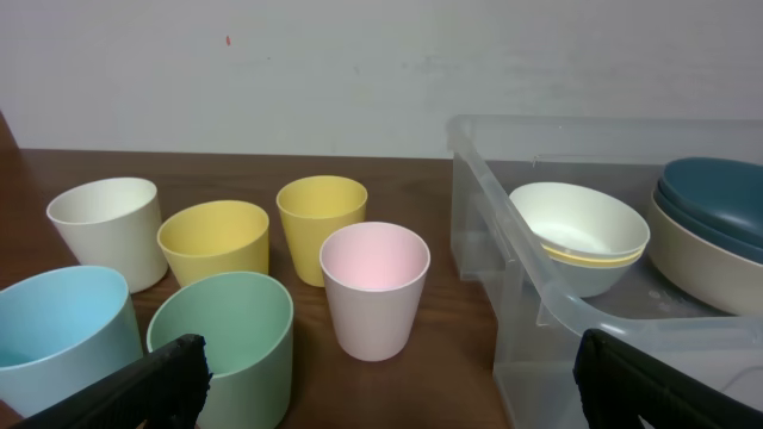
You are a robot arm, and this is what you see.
Operator: To bring the beige bowl at x=717, y=275 to the middle of the view, should the viewport pan right or left?
a. left b. right
Robot: b
Operator: To centre the beige bowl at x=717, y=275 by extending the frame, which side should I extend, left or right?
a. left b. right
Robot: b
